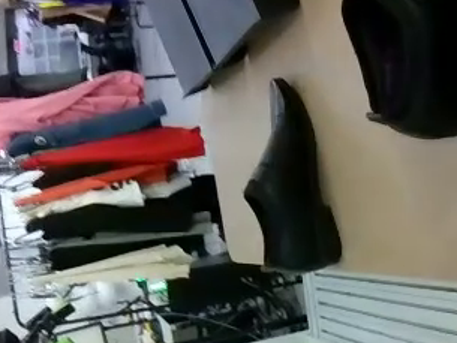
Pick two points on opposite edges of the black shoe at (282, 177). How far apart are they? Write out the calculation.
Physical size ≈ 9.8 cm
Endpoints: (246, 187), (318, 169)
Size in pixels = √((318 − 246)² + (187 − 169)²) = 74 px
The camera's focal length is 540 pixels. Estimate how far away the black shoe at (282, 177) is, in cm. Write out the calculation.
Depth = focal length × physical size ÷ size in pixels = 540 × 9.8 ÷ 74 = 71.5 cm
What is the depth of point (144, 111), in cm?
212.6
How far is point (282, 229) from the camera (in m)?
0.676
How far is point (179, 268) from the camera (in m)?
2.241
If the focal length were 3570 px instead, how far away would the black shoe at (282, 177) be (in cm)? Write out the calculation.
Depth = focal length × physical size ÷ size in pixels = 3570 × 9.8 ÷ 74 = 472.8 cm
